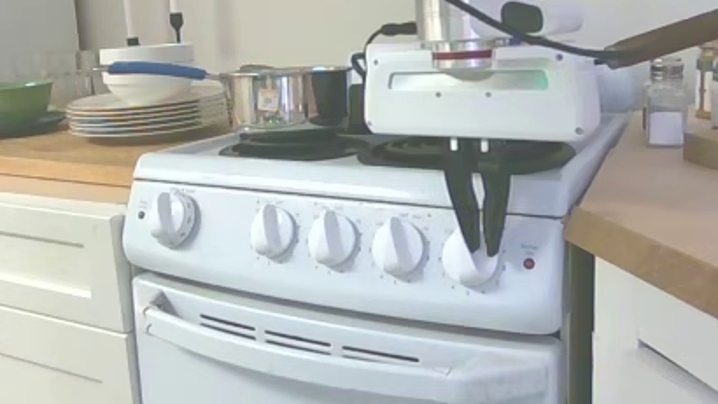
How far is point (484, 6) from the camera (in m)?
0.516
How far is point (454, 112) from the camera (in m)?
0.563
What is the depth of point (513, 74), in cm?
53.2
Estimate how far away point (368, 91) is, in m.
0.611
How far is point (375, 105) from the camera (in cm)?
60.8
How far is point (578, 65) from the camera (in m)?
0.496
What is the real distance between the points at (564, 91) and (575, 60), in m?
0.025
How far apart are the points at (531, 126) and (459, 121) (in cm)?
6.1
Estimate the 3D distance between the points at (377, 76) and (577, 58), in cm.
17.6
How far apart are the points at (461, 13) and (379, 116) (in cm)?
13.0
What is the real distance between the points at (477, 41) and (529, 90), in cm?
5.5
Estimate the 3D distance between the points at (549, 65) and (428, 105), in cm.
10.9
